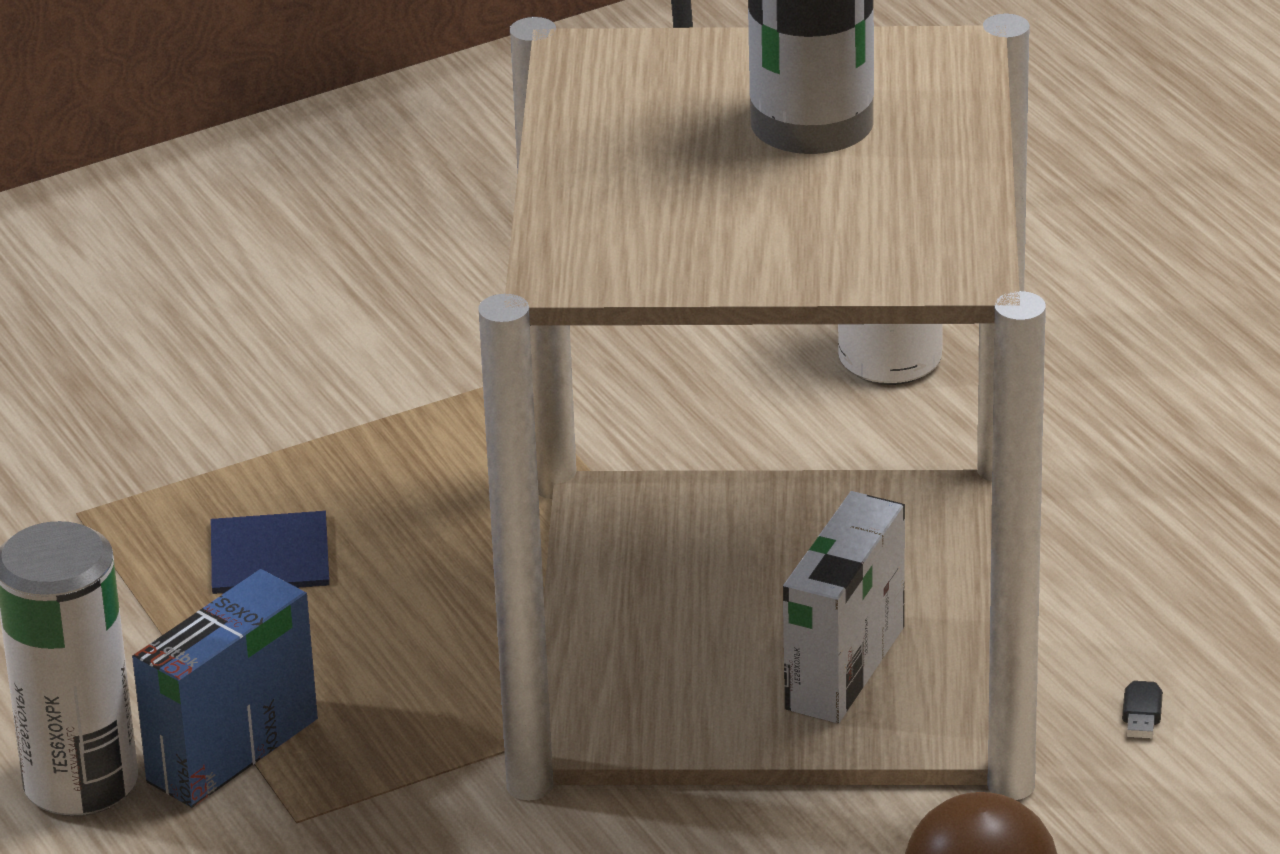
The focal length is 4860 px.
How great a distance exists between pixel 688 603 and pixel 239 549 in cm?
22.7

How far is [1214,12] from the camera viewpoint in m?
2.77

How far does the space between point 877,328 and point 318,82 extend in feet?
1.41

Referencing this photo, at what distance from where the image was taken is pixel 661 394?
2.48m

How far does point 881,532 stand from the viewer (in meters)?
2.23

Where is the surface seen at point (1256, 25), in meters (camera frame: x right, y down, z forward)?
(0.350, -0.228, 2.758)

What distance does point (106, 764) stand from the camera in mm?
2199

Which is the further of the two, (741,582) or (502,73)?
(502,73)

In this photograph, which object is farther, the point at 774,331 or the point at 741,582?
the point at 774,331

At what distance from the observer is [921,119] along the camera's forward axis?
218.4 cm

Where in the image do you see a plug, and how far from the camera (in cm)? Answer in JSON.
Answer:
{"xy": [1142, 708], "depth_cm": 224.3}

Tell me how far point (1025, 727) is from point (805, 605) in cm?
11.4

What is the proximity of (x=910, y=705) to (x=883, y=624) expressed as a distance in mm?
42

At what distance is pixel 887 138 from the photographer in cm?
217.2

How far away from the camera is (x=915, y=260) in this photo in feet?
6.86

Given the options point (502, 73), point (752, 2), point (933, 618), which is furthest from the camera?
point (502, 73)

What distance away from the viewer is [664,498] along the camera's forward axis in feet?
7.82

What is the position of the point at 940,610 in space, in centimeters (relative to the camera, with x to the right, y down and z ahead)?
(14.3, 8.7, 230.4)
